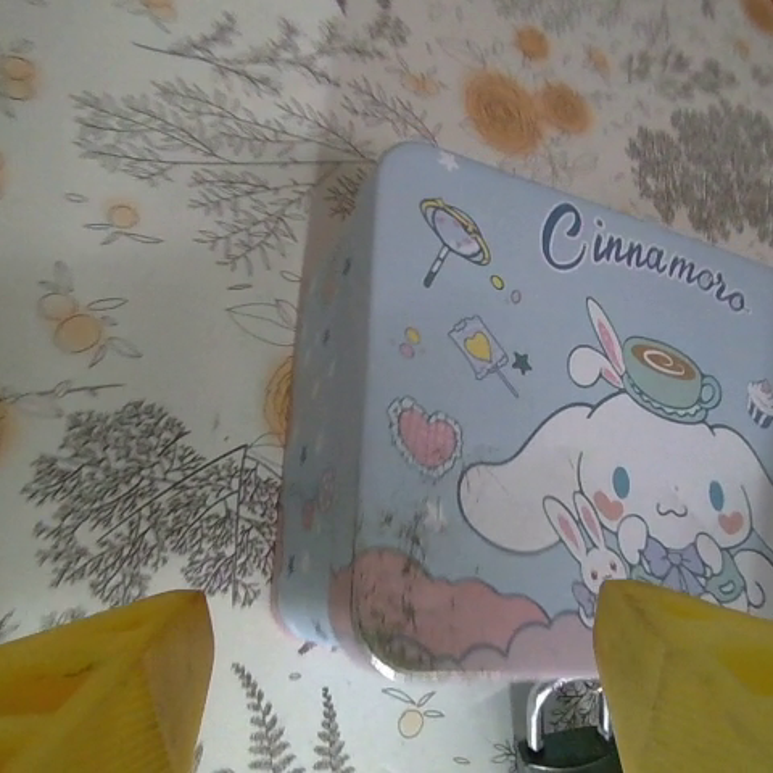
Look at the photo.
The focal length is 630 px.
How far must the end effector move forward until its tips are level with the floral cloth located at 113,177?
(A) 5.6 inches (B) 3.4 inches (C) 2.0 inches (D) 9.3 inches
(A) 5.6 inches
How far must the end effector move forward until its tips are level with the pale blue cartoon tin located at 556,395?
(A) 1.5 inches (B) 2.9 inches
(B) 2.9 inches
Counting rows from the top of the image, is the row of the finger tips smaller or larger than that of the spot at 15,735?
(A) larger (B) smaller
(B) smaller
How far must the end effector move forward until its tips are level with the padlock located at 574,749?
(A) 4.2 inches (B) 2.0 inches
(B) 2.0 inches
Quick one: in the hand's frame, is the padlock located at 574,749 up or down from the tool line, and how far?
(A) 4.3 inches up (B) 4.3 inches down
(B) 4.3 inches down
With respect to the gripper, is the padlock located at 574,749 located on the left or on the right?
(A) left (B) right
(B) right
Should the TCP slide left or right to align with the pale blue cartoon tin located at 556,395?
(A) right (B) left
(A) right
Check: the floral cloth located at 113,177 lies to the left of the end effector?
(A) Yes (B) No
(A) Yes
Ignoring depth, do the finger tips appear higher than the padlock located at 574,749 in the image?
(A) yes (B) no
(A) yes
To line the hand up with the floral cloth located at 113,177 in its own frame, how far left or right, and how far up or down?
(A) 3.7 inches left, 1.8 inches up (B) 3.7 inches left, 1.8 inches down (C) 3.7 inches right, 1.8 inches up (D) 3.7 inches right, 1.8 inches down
(A) 3.7 inches left, 1.8 inches up
